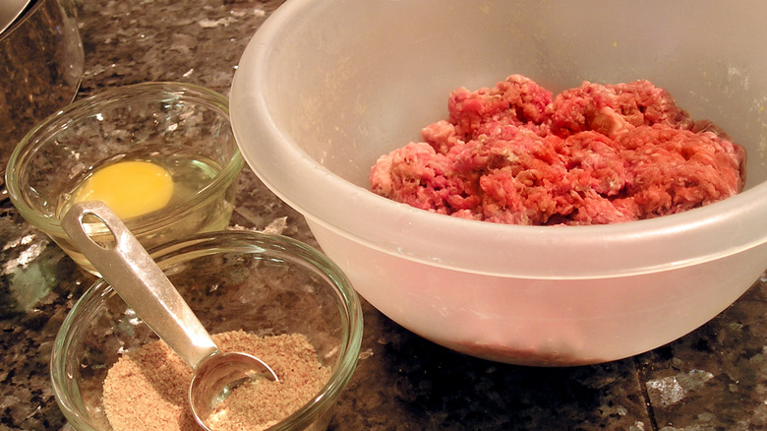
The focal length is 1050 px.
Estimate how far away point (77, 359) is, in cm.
37.3
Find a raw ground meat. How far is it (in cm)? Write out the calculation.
Position in the image: (561, 157)
Endpoints: (373, 166), (744, 152)
Span in the image = sqrt((744 - 373)^2 + (166 - 152)^2) = 371 px
Real span: about 13.8 cm
Distance = focal length * real span / span in the image = 1050 * 13.8 / 371 = 39.1 cm
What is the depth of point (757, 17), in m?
0.405
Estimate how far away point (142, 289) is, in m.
0.359
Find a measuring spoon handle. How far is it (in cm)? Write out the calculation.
Position in the image: (140, 281)
Endpoints: (73, 205), (205, 356)
Span in the image = sqrt((205 - 73)^2 + (356 - 205)^2) = 201 px
Real span: about 6.9 cm
Distance = focal length * real span / span in the image = 1050 * 6.9 / 201 = 36.0 cm
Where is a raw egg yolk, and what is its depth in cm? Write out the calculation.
Position in the image: (128, 188)
Endpoints: (77, 190), (172, 186)
Span in the image = sqrt((172 - 77)^2 + (190 - 186)^2) = 95 px
Real span: about 4.2 cm
Distance = focal length * real span / span in the image = 1050 * 4.2 / 95 = 46.4 cm
